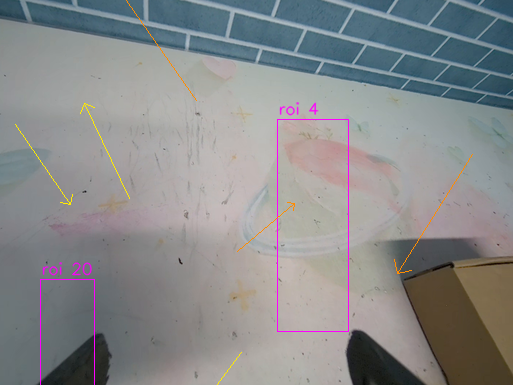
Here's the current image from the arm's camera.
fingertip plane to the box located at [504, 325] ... 7.0 cm.
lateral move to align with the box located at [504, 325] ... Right 22.8 cm.
